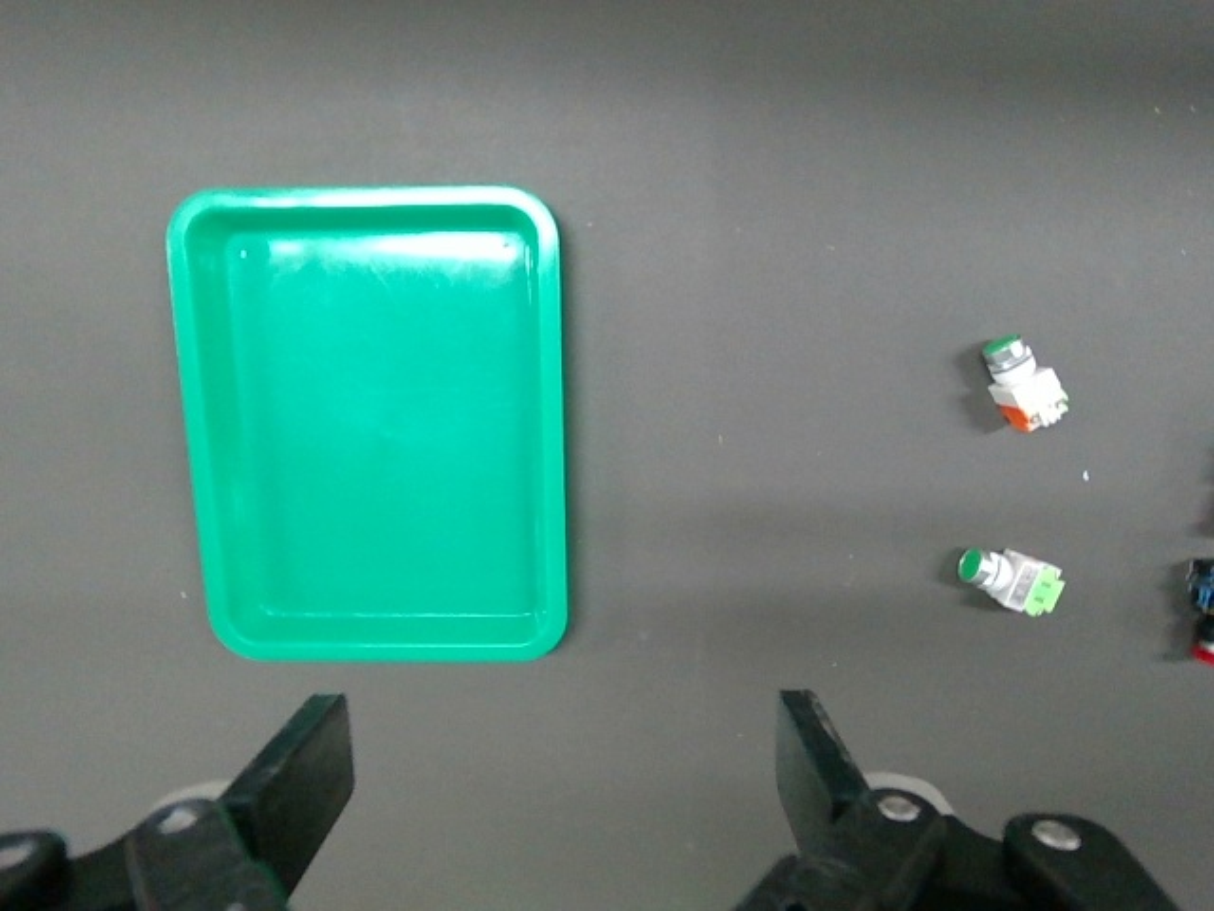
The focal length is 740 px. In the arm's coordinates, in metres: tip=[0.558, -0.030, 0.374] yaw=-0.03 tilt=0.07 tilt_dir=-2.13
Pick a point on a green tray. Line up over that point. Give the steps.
Green tray: pixel (368, 333)
Spot straight below the gripper: (616, 473)
Offset right in the picture ≈ -0.174 m
Offset up in the picture ≈ 0.106 m
Picture right, in the arm's axes = (cos(yaw), sin(yaw)) = (cos(-0.03), sin(-0.03)) = (1.000, -0.030)
Picture up, in the arm's axes = (-sin(yaw), cos(yaw)) = (0.030, 1.000)
Move = offset right * picture right + offset up * picture up = -0.174 * (1.000, -0.030) + 0.106 * (0.030, 1.000) = (-0.171, 0.111) m
New position = tip + move = (0.558, -0.030) + (-0.171, 0.111) = (0.387, 0.081) m
Length of the move = sqrt((-0.171)^2 + 0.111^2) = 0.204 m
Already lined up (within 0.02 m)? 0.204 >= 0.02, so no
